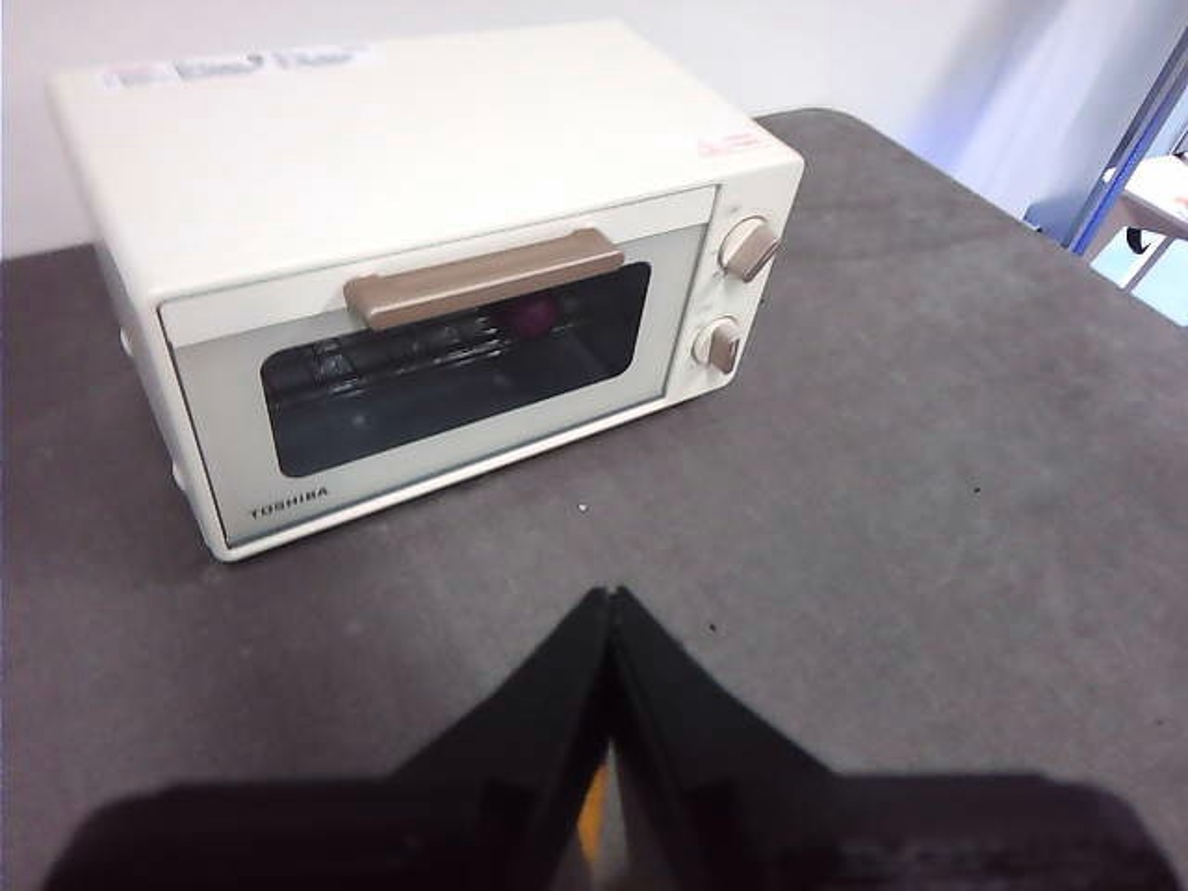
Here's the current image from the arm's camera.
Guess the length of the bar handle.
Approx. 13 cm
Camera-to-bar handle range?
Approx. 38 cm
